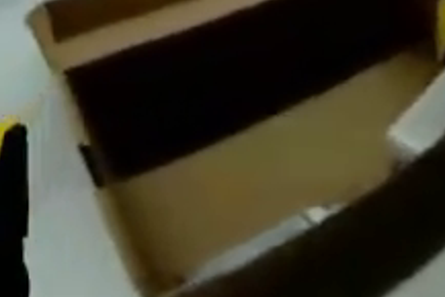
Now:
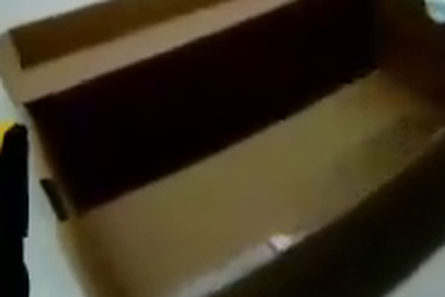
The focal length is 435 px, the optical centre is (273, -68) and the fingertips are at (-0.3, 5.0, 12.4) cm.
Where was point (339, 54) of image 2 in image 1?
[376, 29]
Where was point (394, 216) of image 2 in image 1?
[429, 190]
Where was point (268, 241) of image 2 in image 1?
[303, 213]
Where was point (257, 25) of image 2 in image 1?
[293, 0]
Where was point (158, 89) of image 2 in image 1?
[196, 59]
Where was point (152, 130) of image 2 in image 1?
[190, 100]
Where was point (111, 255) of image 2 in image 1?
[147, 223]
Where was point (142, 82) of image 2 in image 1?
[179, 54]
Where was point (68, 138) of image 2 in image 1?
[104, 106]
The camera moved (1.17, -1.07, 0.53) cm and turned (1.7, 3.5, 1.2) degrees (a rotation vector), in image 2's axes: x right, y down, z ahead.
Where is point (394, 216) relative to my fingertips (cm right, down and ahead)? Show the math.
Same point in image 1: (429, 190)
Lens distortion: too large to triangulate
Depth ≈ 22.2 cm
Right of the camera ≈ 7.6 cm
Down from the camera ≈ 17.8 cm
From the fingertips = (right, down, depth) - fingertips = (7.6, 17.8, 22.2) - (-0.3, 5.0, 12.4) = (7.9, 12.8, 9.8) cm
Would closing now pinch that exact spot? no
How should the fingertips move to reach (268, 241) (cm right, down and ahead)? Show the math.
Same point in image 1: (303, 213)
Lens distortion: too large to triangulate
Depth ≈ 20.1 cm
Right of the camera ≈ -0.3 cm
Down from the camera ≈ 17.5 cm
From the fingertips = (right, down, depth) - fingertips = (-0.3, 17.5, 20.1) - (-0.3, 5.0, 12.4) = (0.0, 12.5, 7.7) cm
Would closing now pinch that exact spot? no
